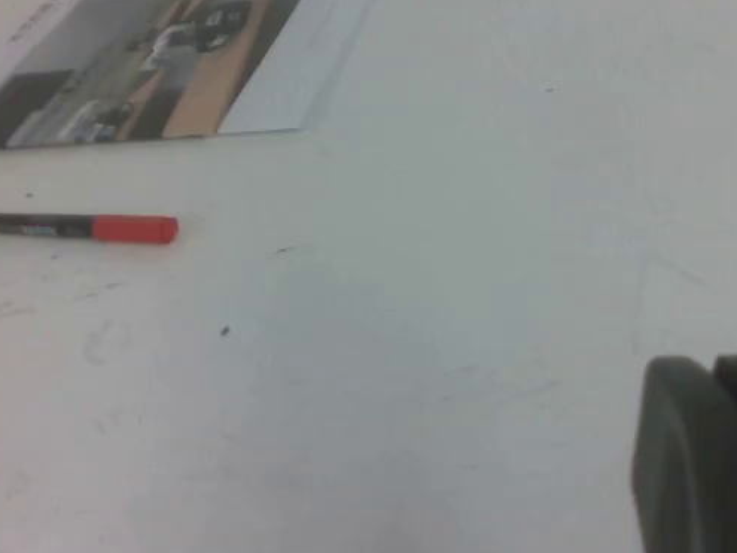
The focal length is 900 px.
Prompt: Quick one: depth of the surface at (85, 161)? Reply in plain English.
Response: In this image, the depth of the surface at (85, 161) is roughly 395 millimeters.

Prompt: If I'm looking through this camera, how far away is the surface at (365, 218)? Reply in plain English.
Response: The surface at (365, 218) appears at a camera distance of 305 millimeters.

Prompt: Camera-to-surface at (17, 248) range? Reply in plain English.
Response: Seen from the camera, the surface at (17, 248) lies at a depth of 357 millimeters.

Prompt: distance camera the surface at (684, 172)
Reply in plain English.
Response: From the viewpoint of this photo, the surface at (684, 172) is 275 millimeters away.

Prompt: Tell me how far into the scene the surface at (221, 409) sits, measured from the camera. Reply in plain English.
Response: The camera is separated from the surface at (221, 409) by 258 millimeters.

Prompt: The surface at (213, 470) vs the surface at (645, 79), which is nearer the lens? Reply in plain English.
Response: For the surface at (213, 470) versus the surface at (645, 79), closer to the camera is the surface at (213, 470).

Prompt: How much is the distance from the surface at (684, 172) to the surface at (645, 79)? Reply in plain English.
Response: A straight line from the surface at (684, 172) to the surface at (645, 79) would be 56 millimeters long.

